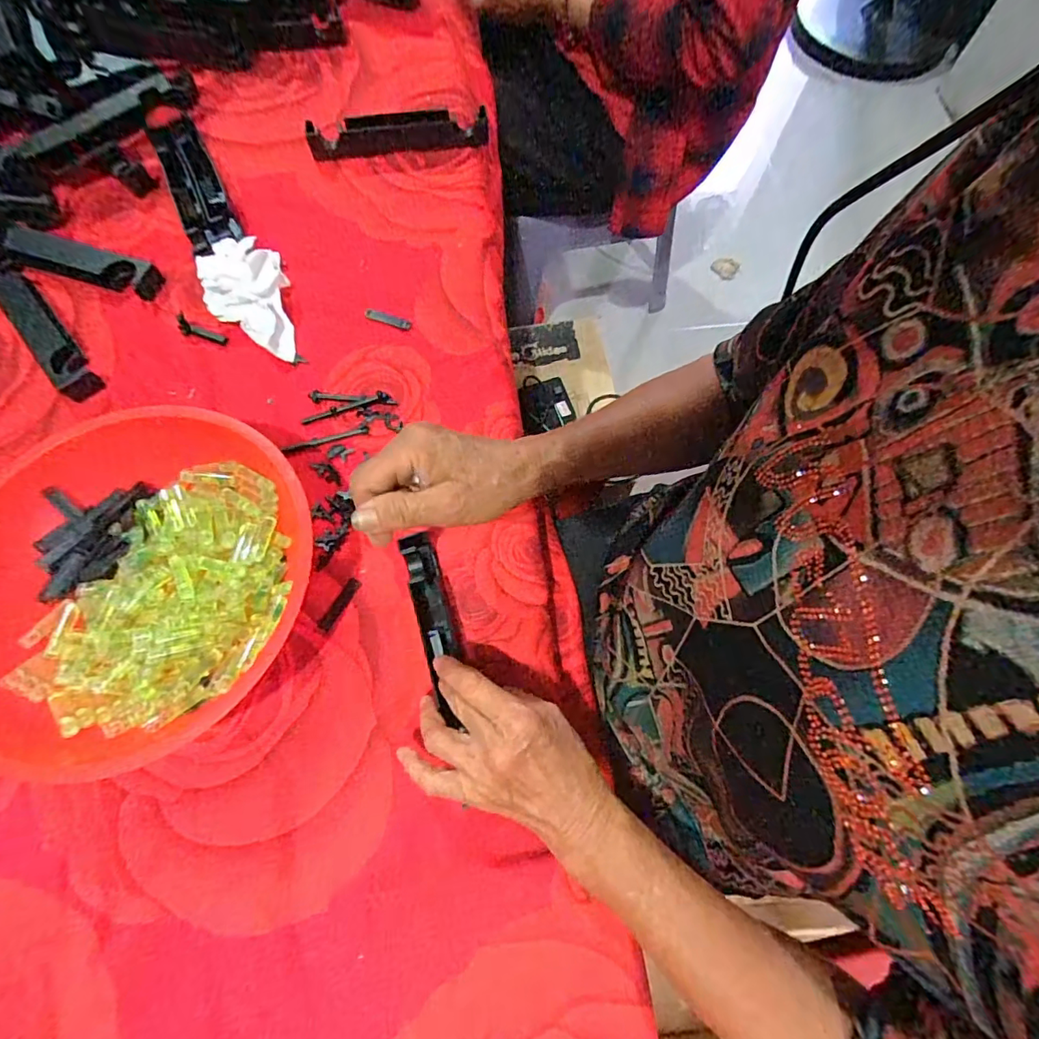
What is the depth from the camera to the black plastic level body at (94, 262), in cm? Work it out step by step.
Opposite edges: (3, 242), (164, 284)
True size across the line of sight ≈ 16.4 cm
Apparent size = √((164 − 3)² + (284 − 242)²) = 166 px
Focal length ≈ 520 px
Depth = focal length × true size / apparent size = 520 × 16.4 / 166 = 51.4 cm
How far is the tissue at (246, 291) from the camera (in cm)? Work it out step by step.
Opposite edges: (196, 256), (294, 362)
True size across the line of sight ≈ 13.6 cm
Apparent size = √((294 − 196)² + (362 − 256)²) = 144 px
Depth = focal length × true size / apparent size = 520 × 13.6 / 144 = 49.1 cm
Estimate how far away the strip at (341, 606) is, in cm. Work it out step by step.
Opposite edges: (357, 579), (321, 632)
True size across the line of sight ≈ 5.1 cm
Apparent size = √((357 − 321)² + (632 − 579)²) = 64 px
Depth = focal length × true size / apparent size = 520 × 5.1 / 64 = 41.4 cm
